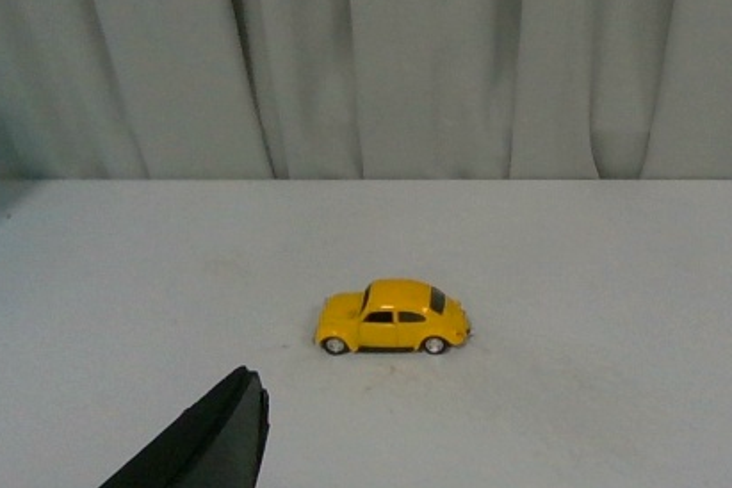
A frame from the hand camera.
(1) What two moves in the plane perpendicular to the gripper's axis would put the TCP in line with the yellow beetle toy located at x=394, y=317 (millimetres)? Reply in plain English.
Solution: Go 53 millimetres to the left and 222 millimetres down.
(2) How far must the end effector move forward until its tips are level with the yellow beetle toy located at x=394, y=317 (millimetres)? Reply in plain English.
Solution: Close to 292 millimetres.
